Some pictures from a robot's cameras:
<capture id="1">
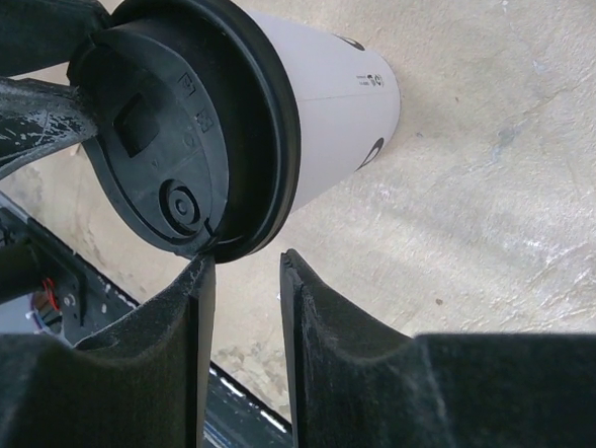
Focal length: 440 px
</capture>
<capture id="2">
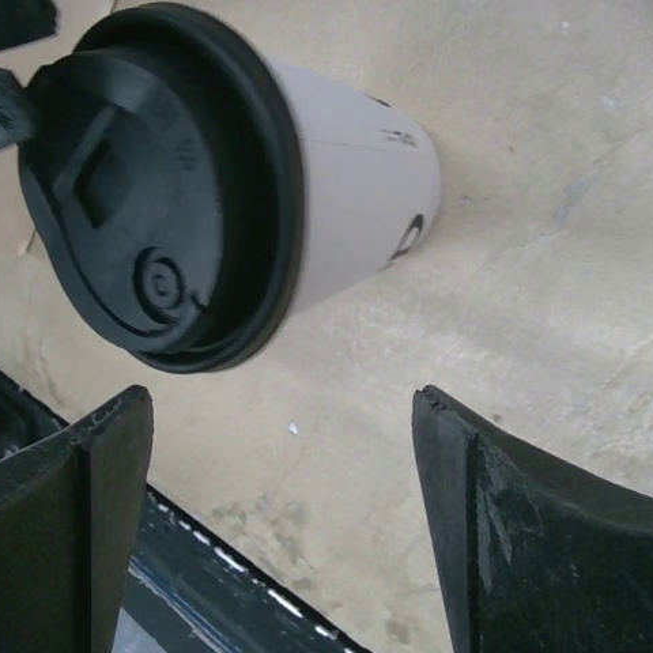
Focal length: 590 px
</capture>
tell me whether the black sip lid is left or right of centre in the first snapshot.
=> left
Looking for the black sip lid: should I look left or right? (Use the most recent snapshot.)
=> left
